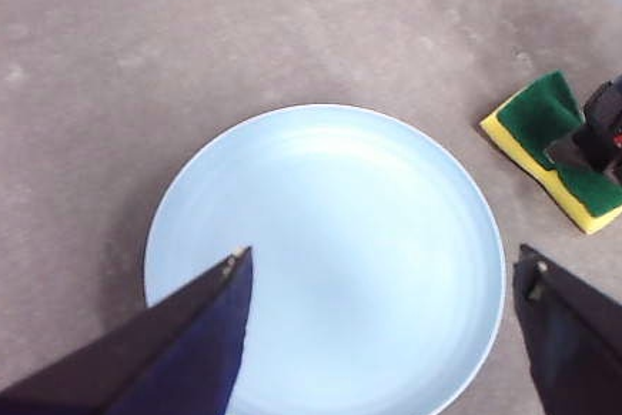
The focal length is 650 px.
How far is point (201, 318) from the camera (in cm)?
10.0
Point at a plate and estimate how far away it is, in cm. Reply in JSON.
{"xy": [368, 228], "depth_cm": 40.8}
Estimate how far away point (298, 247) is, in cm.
39.4
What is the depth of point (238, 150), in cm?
40.8
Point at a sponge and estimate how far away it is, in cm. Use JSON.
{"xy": [539, 114], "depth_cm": 43.8}
